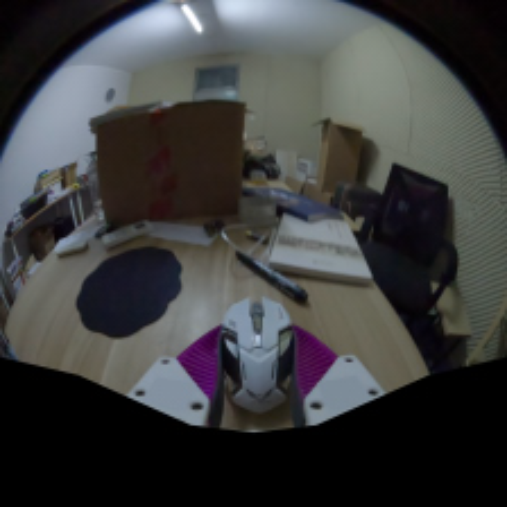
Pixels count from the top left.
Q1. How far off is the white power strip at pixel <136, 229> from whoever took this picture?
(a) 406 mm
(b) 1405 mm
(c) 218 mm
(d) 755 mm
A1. a

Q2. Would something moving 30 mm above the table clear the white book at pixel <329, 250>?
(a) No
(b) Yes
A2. b

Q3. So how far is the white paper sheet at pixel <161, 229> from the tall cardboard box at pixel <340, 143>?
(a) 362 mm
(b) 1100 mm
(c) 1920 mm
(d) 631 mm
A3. c

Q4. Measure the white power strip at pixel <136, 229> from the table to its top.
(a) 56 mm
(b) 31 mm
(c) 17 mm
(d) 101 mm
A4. c

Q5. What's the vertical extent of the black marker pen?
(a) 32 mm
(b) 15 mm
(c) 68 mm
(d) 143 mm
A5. b

